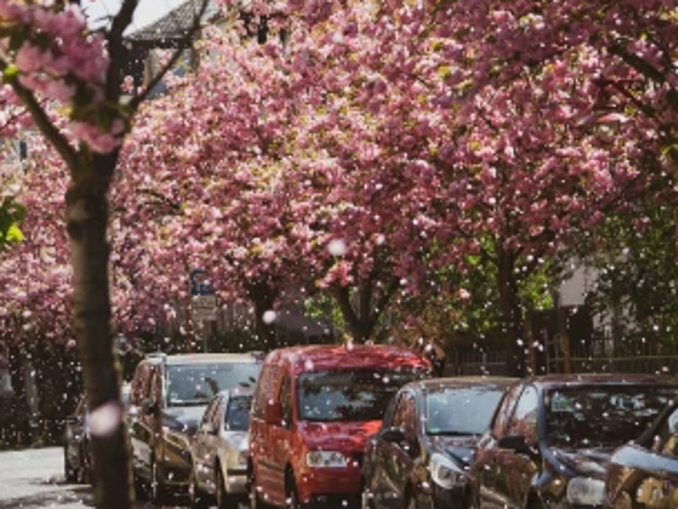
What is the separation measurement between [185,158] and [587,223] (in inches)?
696

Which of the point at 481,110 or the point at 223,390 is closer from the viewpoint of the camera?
the point at 481,110

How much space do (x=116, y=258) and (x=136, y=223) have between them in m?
10.9

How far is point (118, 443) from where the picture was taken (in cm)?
878

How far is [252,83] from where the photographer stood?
45131mm

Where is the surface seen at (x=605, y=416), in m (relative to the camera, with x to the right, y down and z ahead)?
(2.12, 1.29, 19.75)

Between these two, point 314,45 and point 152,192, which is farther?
point 152,192

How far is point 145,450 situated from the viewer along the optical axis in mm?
37386

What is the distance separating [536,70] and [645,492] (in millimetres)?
6345

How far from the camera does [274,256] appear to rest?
4281cm

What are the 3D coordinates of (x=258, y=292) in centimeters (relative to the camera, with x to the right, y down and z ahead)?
(-151, 71, 4693)

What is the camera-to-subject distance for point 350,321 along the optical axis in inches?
1601

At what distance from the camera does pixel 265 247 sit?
41.7 meters

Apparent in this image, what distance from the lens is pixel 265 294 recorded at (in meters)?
47.1

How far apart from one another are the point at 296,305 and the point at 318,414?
165 ft

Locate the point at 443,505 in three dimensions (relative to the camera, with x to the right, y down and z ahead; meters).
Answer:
(0.93, 2.24, 22.21)

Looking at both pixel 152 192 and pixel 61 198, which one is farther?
pixel 61 198

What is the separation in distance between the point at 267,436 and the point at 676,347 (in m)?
7.14

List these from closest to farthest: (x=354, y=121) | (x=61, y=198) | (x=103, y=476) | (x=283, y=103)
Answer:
(x=103, y=476), (x=354, y=121), (x=283, y=103), (x=61, y=198)

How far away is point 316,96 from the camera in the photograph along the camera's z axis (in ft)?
128

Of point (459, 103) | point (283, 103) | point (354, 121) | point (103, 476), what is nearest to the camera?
point (103, 476)

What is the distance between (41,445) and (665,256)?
3672cm

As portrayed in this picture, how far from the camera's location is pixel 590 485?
1827 centimetres
